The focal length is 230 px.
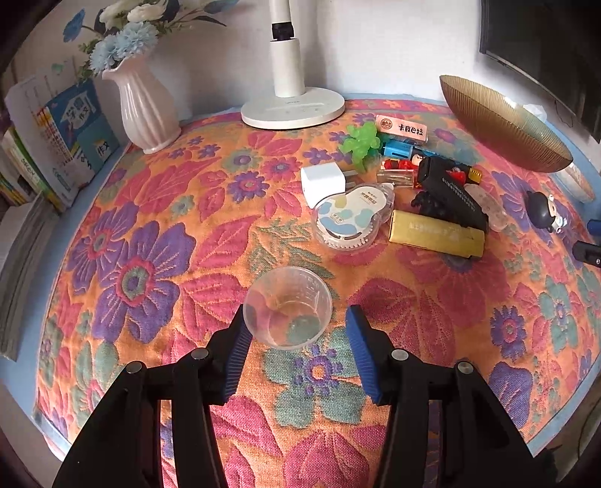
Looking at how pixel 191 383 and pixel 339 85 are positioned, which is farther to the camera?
pixel 339 85

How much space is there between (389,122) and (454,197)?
0.371 feet

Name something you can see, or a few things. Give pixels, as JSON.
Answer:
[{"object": "clear cup", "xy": [288, 307]}]

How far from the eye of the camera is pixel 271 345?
0.120m

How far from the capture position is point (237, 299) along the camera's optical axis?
14.1 centimetres

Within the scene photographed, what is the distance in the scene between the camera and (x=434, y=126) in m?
0.263

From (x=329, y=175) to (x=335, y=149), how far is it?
8.4 cm

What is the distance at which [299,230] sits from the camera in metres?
0.169

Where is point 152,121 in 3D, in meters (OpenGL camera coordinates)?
(-0.211, 0.187, -0.246)

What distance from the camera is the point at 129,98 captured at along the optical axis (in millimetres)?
207

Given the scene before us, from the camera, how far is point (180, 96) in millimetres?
339

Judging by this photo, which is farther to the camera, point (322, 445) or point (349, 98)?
point (349, 98)

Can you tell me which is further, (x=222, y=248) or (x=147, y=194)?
(x=147, y=194)

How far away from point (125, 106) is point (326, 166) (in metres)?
0.312

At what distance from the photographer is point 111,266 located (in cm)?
16.2

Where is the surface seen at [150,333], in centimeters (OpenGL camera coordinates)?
(-10.1, -5.7, -12.7)

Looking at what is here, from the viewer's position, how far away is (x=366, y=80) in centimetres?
35.2

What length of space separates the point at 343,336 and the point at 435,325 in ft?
0.194
